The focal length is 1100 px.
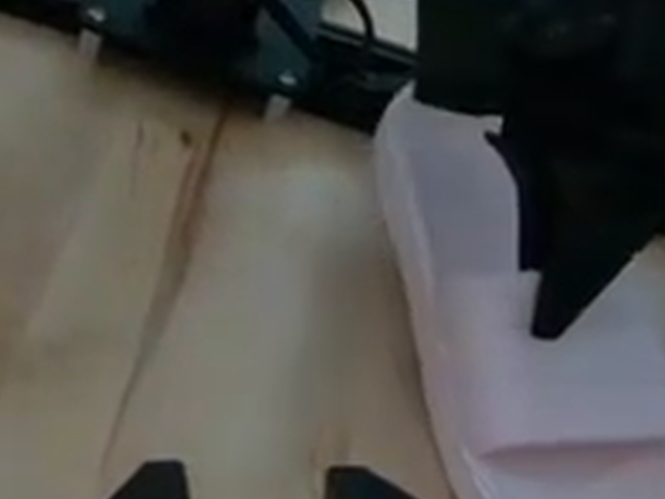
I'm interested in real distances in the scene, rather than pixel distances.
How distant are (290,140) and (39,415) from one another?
24.8 cm

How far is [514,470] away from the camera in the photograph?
0.43m

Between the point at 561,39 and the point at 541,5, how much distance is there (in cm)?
1.3

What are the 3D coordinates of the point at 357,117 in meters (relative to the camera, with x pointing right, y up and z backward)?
(0.012, 0.072, -0.627)

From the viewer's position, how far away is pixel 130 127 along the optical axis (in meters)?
0.56

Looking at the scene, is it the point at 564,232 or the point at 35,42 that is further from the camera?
the point at 35,42

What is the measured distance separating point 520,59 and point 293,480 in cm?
17.4

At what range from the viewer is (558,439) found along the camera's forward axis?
43.7 centimetres

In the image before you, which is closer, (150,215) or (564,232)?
(564,232)

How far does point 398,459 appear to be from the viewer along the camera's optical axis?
45.3 centimetres

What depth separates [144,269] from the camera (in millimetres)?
485

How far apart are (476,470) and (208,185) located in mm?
202

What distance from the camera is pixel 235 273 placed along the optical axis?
50.4 cm

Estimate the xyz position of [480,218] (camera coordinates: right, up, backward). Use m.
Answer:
(0.064, 0.013, -0.517)

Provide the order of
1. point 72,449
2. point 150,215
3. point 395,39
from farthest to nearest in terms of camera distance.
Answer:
point 395,39 → point 150,215 → point 72,449

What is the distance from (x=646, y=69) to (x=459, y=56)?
61mm

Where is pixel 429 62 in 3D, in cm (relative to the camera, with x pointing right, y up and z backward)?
(3.3, 6.6, -41.2)

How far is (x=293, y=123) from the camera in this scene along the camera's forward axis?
2.014 feet

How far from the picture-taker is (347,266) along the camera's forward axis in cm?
53.7

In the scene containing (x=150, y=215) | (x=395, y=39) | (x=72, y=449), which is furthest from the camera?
(x=395, y=39)

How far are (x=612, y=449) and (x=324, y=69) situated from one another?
272 millimetres

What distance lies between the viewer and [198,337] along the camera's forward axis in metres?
0.47

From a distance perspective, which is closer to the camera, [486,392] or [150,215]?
[486,392]
